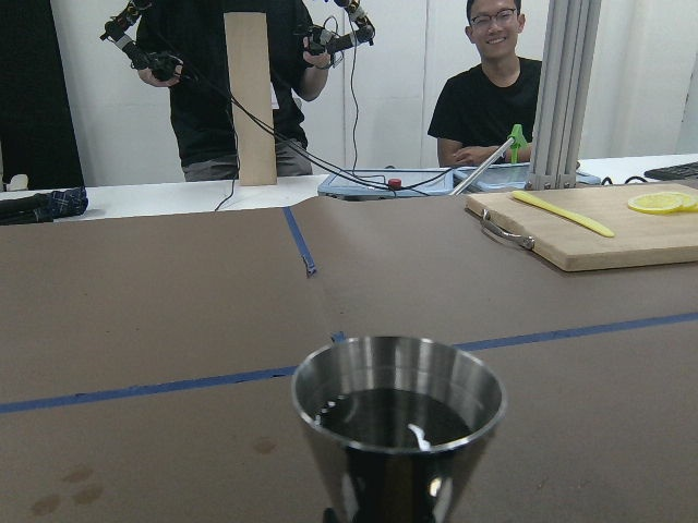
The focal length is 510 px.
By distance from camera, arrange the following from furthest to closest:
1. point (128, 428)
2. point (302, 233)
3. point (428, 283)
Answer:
point (302, 233), point (428, 283), point (128, 428)

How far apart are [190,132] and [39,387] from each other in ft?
4.40

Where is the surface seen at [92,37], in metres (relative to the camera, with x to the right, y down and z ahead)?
(-1.095, -0.967, 2.150)

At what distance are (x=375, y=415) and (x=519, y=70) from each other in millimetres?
1907

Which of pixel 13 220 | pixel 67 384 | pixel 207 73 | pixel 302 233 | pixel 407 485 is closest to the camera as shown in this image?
pixel 407 485

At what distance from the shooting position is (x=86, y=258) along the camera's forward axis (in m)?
0.52

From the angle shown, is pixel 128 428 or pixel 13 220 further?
pixel 13 220

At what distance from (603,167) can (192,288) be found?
1336 millimetres

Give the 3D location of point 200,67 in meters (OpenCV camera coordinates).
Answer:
(-0.432, -0.572, 1.467)

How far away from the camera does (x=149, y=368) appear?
1.099 feet

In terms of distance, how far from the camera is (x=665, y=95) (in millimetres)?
2362

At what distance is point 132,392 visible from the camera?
12.25 inches

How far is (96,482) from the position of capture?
0.804ft

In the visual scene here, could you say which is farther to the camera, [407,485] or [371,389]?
[371,389]

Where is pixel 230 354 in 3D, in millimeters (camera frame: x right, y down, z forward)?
(-82, 62, 349)

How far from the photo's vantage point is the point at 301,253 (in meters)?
0.53

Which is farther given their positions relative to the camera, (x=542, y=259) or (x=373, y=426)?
(x=542, y=259)

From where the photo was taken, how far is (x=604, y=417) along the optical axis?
0.28 metres

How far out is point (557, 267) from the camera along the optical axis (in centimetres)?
48.6

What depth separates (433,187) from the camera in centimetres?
109.6

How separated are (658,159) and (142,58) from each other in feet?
4.99

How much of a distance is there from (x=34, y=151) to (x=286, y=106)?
1252 mm
